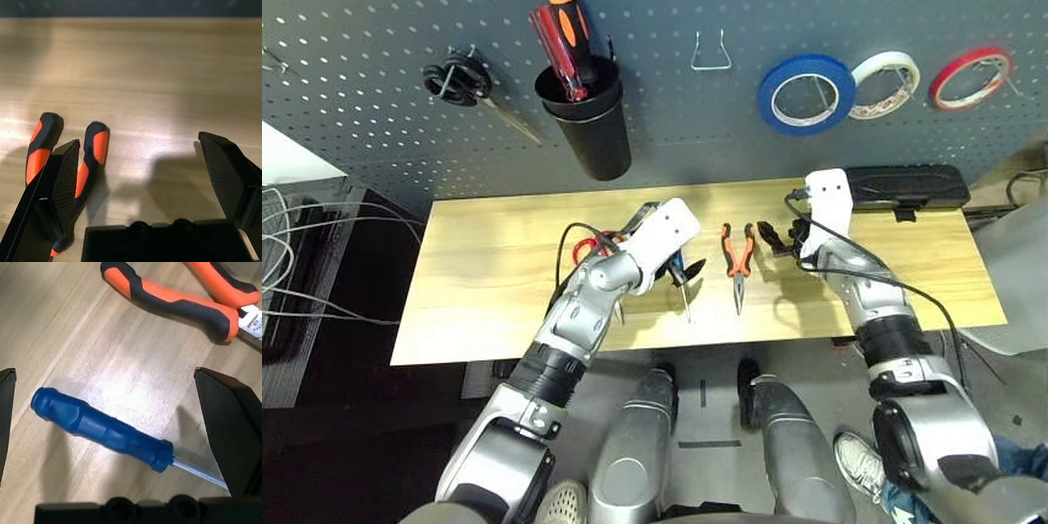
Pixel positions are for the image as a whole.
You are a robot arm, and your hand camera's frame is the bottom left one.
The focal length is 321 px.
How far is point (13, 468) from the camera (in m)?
0.20
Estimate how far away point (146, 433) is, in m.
0.19
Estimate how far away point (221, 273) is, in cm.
19.9
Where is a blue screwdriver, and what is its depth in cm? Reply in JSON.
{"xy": [102, 427], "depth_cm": 18.4}
